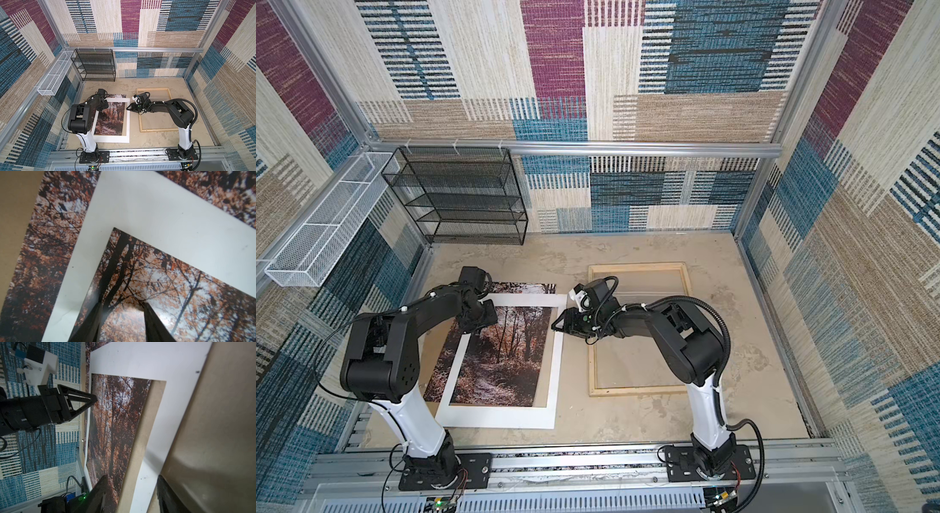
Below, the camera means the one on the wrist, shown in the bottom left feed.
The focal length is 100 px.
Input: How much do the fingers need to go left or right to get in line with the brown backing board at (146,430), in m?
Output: Right 0.019 metres.
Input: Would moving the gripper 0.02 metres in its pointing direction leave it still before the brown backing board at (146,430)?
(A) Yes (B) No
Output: (A)
